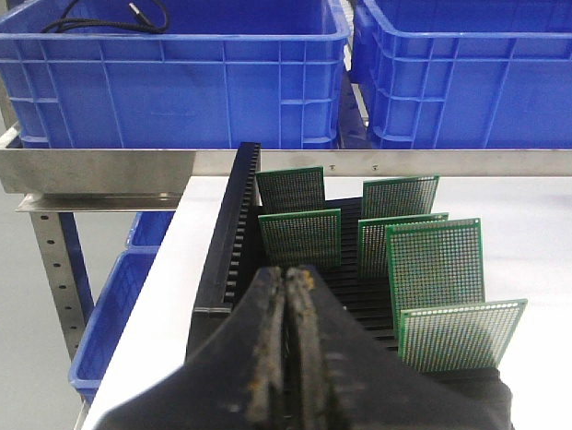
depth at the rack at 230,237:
11.6 inches.
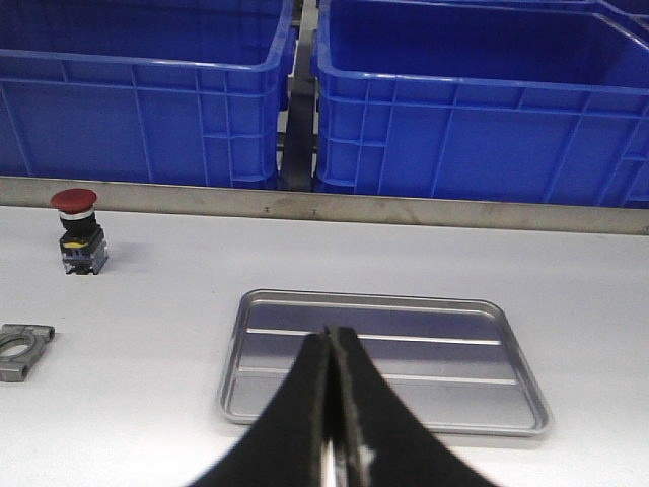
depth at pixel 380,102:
20.6 inches.
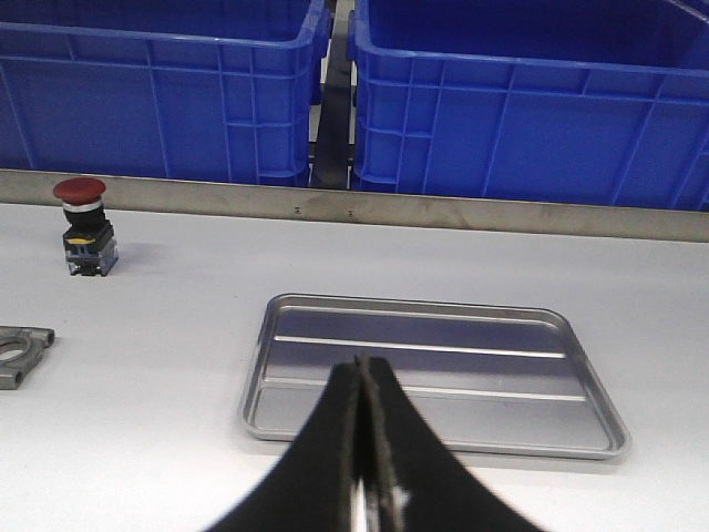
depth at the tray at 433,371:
15.1 inches.
